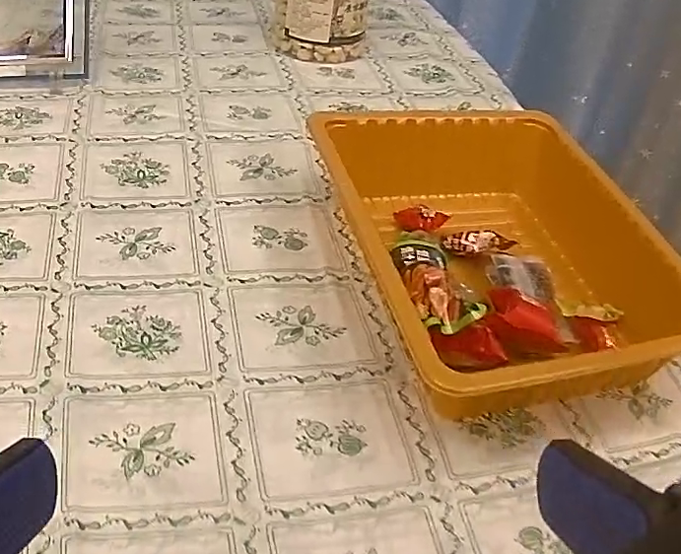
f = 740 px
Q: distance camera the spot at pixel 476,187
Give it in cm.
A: 59.0 cm.
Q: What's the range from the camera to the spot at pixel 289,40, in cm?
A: 73.5 cm.
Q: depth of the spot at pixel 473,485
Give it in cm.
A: 37.8 cm.
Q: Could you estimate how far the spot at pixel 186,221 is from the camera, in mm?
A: 515 mm.
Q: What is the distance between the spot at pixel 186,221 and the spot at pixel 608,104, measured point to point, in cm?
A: 103.2 cm.
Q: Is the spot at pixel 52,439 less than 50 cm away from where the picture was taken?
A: Yes.
